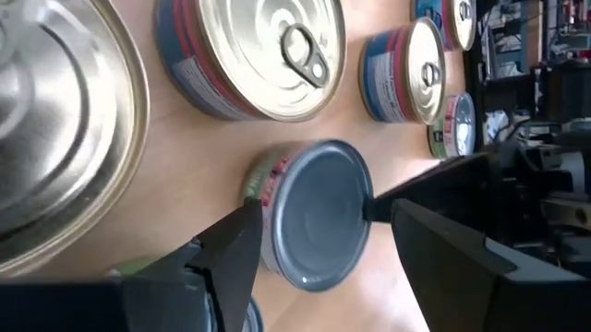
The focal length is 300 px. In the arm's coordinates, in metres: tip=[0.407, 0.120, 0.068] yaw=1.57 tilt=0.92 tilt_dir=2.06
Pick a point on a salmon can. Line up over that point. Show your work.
Salmon can: pixel (403, 60)
Going straight down, the gripper lands at: (211, 203)
Offset right in the picture ≈ 0.133 m
Offset up in the picture ≈ 0.101 m
Picture right, in the arm's axes = (cos(yaw), sin(yaw)) = (cos(1.57), sin(1.57)) = (0.001, 1.000)
Picture up, in the arm's axes = (-sin(yaw), cos(yaw)) = (-1.000, 0.001)
Move = offset right * picture right + offset up * picture up = 0.133 * (0.001, 1.000) + 0.101 * (-1.000, 0.001) = (-0.101, 0.133) m
Goal = tip + move = (0.407, 0.120) + (-0.101, 0.133) = (0.306, 0.253) m
Distance to move = sqrt((-0.101)^2 + 0.133^2) = 0.167 m
Lined up before moving (within 0.02 m)? 0.167 >= 0.02, so no
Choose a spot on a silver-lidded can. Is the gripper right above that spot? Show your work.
Silver-lidded can: pixel (75, 102)
Going straight down, the gripper lands at: (211, 203)
Offset right in the picture ≈ -0.068 m
Offset up in the picture ≈ 0.034 m
Picture right, in the arm's axes = (cos(yaw), sin(yaw)) = (cos(1.57), sin(1.57)) = (0.001, 1.000)
Picture up, in the arm's axes = (-sin(yaw), cos(yaw)) = (-1.000, 0.001)
Move = offset right * picture right + offset up * picture up = -0.068 * (0.001, 1.000) + 0.034 * (-1.000, 0.001) = (-0.034, -0.068) m
Goal = tip + move = (0.407, 0.120) + (-0.034, -0.068) = (0.373, 0.052) m
Distance to move = sqrt((-0.034)^2 + (-0.068)^2) = 0.076 m
Lined up (within 0.02 m)? 0.076 >= 0.02, so no
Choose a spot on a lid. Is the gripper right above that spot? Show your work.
Lid: pixel (278, 41)
Going straight down, the gripper lands at: (211, 203)
Offset right in the picture ≈ 0.004 m
Offset up in the picture ≈ 0.074 m
Picture right, in the arm's axes = (cos(yaw), sin(yaw)) = (cos(1.57), sin(1.57)) = (0.001, 1.000)
Picture up, in the arm's axes = (-sin(yaw), cos(yaw)) = (-1.000, 0.001)
Move = offset right * picture right + offset up * picture up = 0.004 * (0.001, 1.000) + 0.074 * (-1.000, 0.001) = (-0.074, 0.004) m
Goal = tip + move = (0.407, 0.120) + (-0.074, 0.004) = (0.333, 0.124) m
Distance to move = sqrt((-0.074)^2 + 0.004^2) = 0.074 m
Lined up (within 0.02 m)? 0.074 >= 0.02, so no
